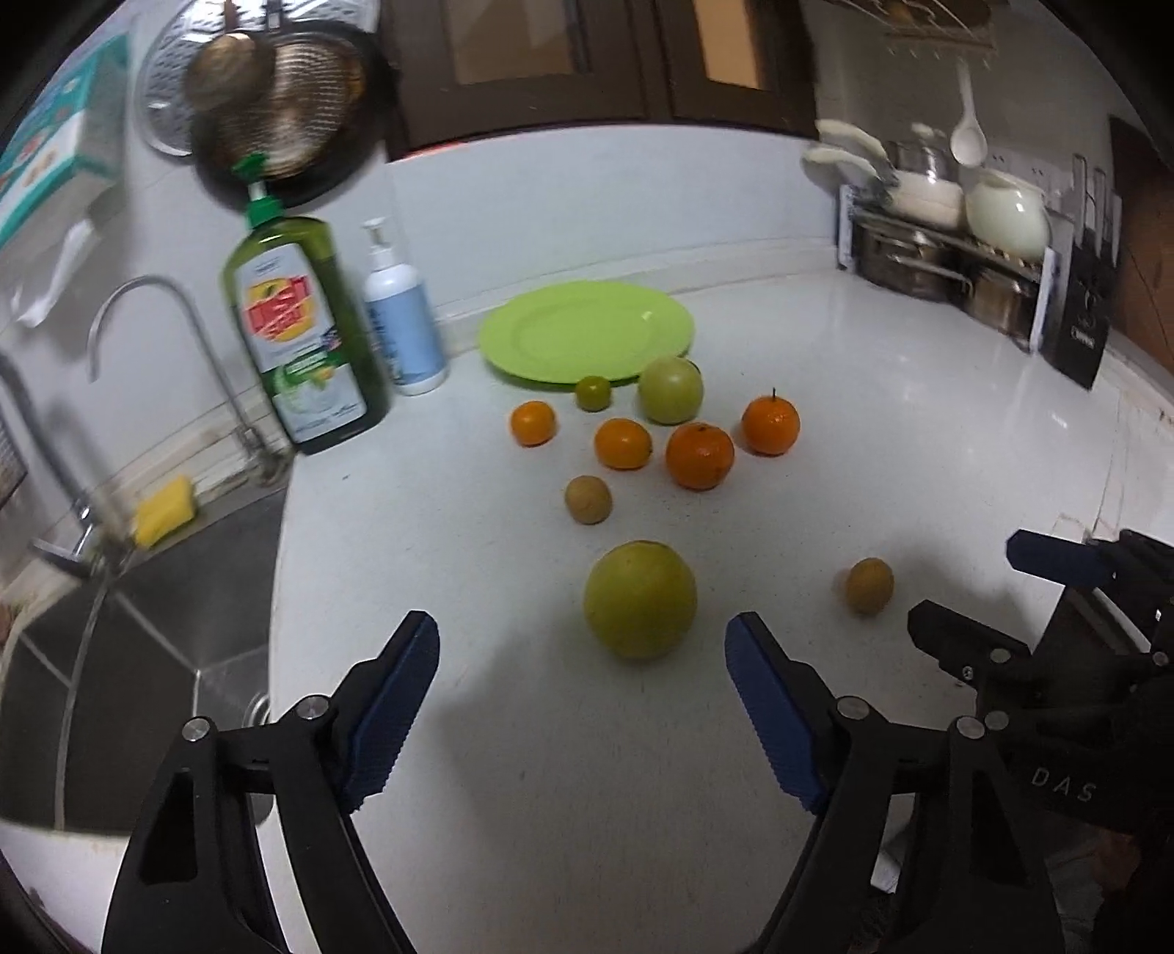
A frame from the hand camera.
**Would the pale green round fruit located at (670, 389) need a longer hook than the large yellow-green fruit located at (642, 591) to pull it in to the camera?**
Yes

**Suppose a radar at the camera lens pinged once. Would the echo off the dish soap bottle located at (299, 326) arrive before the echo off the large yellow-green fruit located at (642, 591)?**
No

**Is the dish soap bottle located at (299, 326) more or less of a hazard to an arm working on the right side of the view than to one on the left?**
Less

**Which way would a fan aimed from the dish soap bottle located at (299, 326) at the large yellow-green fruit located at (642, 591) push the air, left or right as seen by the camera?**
Right

